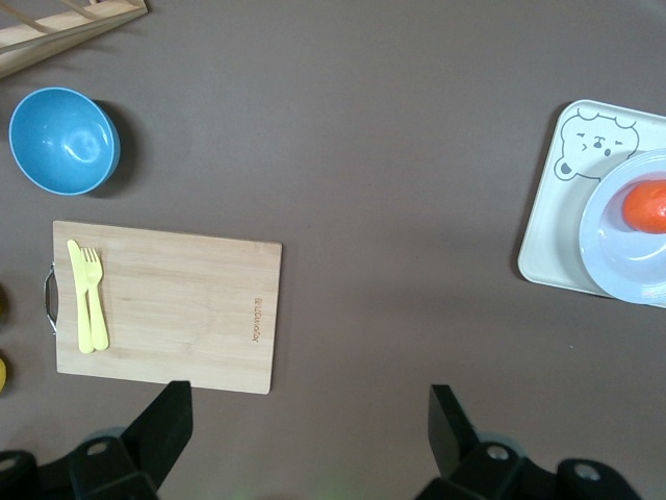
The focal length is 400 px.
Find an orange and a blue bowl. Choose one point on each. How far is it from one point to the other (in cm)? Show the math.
Orange: pixel (647, 206), depth ≈ 53.6 cm
Blue bowl: pixel (62, 141), depth ≈ 55.0 cm
Gap across the image ≈ 80.0 cm
Depth gap = 55.0 - 53.6 = 1.4 cm
Straight-line distance = sqrt(gap across the image^2 + depth gap^2) = sqrt(80.0^2 + 1.4^2) = 80.0 cm
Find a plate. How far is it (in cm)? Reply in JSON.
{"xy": [614, 259], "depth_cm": 60.7}
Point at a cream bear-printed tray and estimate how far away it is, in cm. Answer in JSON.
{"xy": [551, 235], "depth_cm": 59.9}
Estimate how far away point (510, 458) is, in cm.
10.4
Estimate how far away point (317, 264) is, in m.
0.61
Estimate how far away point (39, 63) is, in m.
0.55
